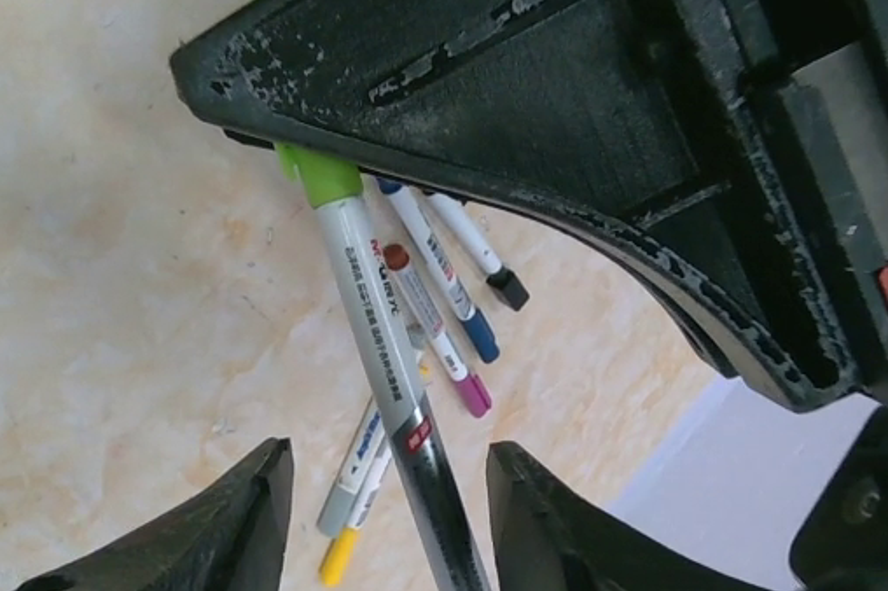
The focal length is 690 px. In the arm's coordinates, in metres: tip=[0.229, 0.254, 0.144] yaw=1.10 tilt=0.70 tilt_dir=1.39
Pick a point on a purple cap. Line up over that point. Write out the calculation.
Purple cap: at (472, 390)
Where the gripper would land: (391, 444)
Offset right in the picture ~ 0.145 m
Offset up in the picture ~ -0.148 m, ignoring height (the point only appears above the landing spot because of the viewpoint)
Picture right, in the arm's axes = (cos(yaw), sin(yaw)) = (cos(1.10), sin(1.10)) = (0.454, 0.891)
Picture up, in the arm's axes = (-sin(yaw), cos(yaw)) = (-0.891, 0.454)
Move = offset right * picture right + offset up * picture up = 0.145 * (0.454, 0.891) + (-0.148) * (-0.891, 0.454) = (0.198, 0.062) m
Target = tip + move = (0.229, 0.254) + (0.198, 0.062) = (0.427, 0.316) m
Length of the move = sqrt(0.198**2 + 0.062**2) = 0.207 m
Lined up to begin with (within 0.02 m)? 0.207 >= 0.02, so no
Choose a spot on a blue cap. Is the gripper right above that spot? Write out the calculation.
Blue cap: at (476, 327)
Where the gripper would land: (391, 444)
Offset right in the picture ~ 0.144 m
Offset up in the picture ~ -0.105 m, ignoring height (the point only appears above the landing spot because of the viewpoint)
Picture right, in the arm's axes = (cos(yaw), sin(yaw)) = (cos(1.10), sin(1.10)) = (0.454, 0.891)
Picture up, in the arm's axes = (-sin(yaw), cos(yaw)) = (-0.891, 0.454)
Move = offset right * picture right + offset up * picture up = 0.144 * (0.454, 0.891) + (-0.105) * (-0.891, 0.454) = (0.159, 0.081) m
Target = tip + move = (0.229, 0.254) + (0.159, 0.081) = (0.388, 0.335) m
Length of the move = sqrt(0.159**2 + 0.081**2) = 0.178 m
Lined up (within 0.02 m)? 0.178 >= 0.02, so no
